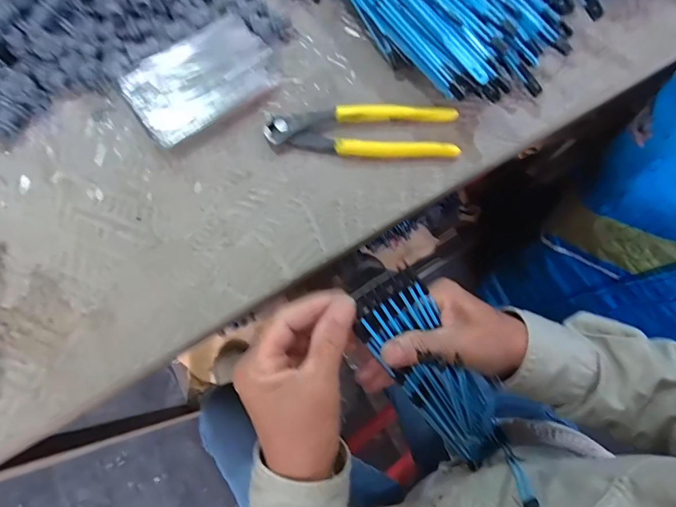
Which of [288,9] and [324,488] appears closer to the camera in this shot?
[324,488]

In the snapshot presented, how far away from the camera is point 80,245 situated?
1.119 ft

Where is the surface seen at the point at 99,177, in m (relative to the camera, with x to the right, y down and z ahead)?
(-0.206, -0.066, 0.357)

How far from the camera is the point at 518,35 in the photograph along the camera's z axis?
13.40 inches

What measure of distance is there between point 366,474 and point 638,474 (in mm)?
365

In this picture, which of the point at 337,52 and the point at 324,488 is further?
the point at 337,52

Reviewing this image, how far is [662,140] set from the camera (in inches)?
17.92

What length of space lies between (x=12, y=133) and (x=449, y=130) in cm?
38.7

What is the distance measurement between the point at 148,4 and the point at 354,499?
0.566m

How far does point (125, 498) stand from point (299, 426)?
100.4cm

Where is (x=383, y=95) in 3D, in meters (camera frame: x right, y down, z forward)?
(0.043, -0.147, 0.369)

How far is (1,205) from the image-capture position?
35.6 cm

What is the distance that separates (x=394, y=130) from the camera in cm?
35.3

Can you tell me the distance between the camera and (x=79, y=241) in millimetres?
342

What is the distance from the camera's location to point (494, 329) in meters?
0.279

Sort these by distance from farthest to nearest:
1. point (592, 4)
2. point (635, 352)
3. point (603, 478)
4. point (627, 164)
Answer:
point (627, 164), point (592, 4), point (635, 352), point (603, 478)

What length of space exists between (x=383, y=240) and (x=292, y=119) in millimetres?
546

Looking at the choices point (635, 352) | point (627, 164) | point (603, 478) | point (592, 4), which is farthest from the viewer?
point (627, 164)

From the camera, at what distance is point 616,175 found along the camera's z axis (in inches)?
20.52

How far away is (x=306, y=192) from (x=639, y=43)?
348mm

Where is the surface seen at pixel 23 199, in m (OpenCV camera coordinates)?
(-0.269, -0.046, 0.356)

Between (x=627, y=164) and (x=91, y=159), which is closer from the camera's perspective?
(x=91, y=159)

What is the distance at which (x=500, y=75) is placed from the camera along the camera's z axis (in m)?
0.314
